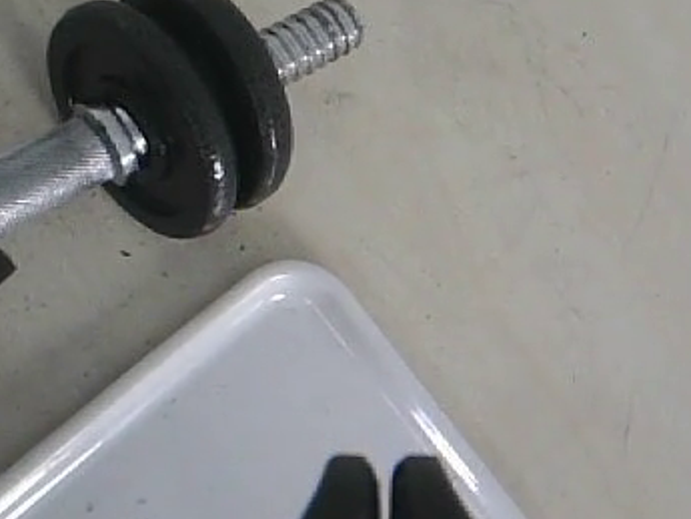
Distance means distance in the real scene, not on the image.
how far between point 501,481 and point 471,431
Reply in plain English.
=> Around 2.7cm.
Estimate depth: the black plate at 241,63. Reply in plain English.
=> Approximately 29.3cm.
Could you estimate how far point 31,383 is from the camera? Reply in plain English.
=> The depth is 38.4cm.
